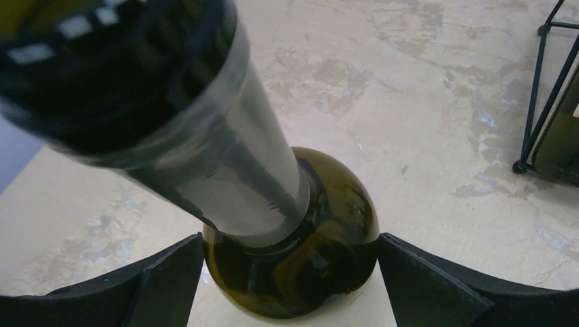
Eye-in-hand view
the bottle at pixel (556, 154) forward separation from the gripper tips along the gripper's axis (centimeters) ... 10.2
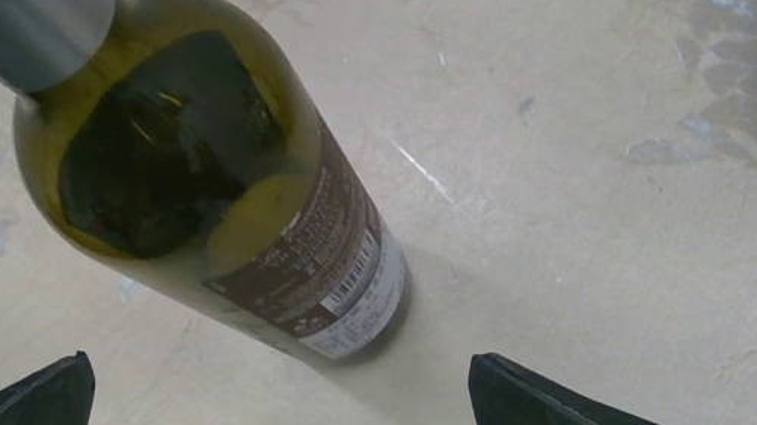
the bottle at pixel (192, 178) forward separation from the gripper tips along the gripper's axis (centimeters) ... 2.3
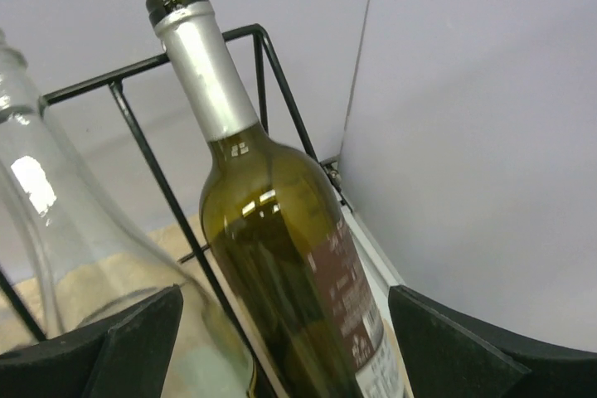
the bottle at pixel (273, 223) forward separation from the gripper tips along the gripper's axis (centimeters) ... 3.4
